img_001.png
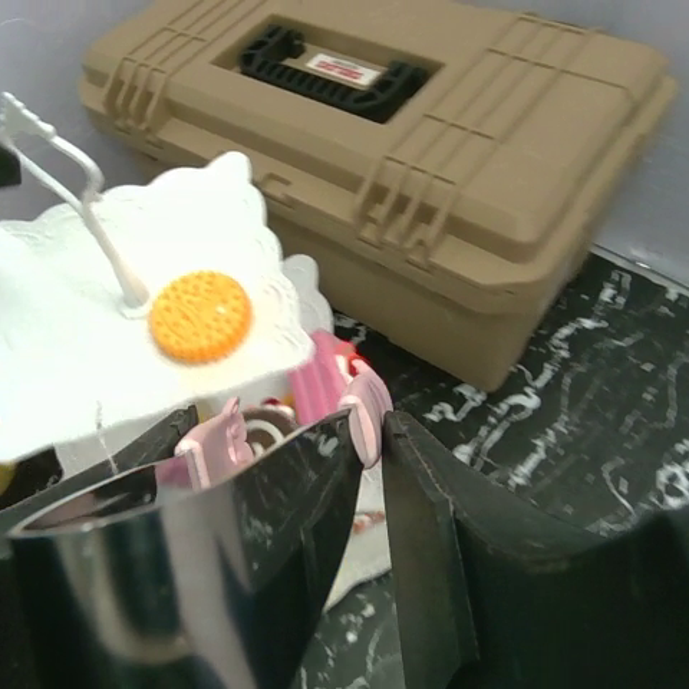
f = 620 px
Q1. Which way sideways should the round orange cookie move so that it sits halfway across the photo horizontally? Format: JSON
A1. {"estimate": "right"}

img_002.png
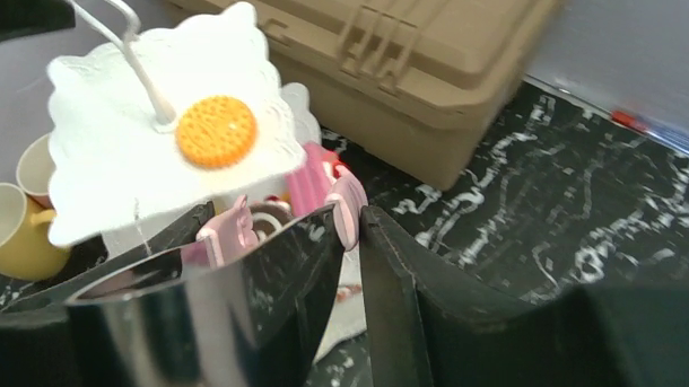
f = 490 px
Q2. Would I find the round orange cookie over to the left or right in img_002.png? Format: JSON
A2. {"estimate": "left"}

